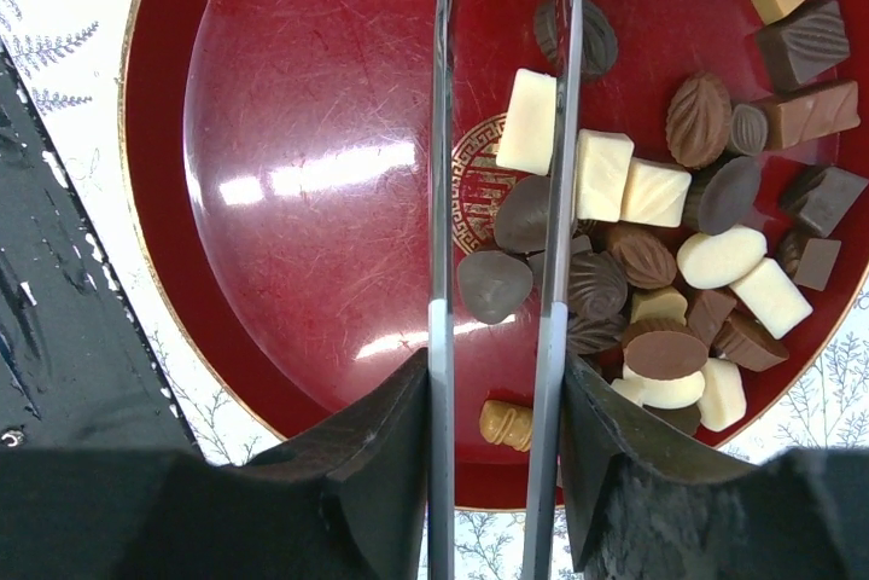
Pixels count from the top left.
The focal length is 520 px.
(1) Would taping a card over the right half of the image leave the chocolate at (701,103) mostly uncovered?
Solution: No
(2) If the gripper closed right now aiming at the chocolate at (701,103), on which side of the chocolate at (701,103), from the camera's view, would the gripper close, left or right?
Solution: Left
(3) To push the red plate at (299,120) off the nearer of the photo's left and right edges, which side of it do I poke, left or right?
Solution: Right
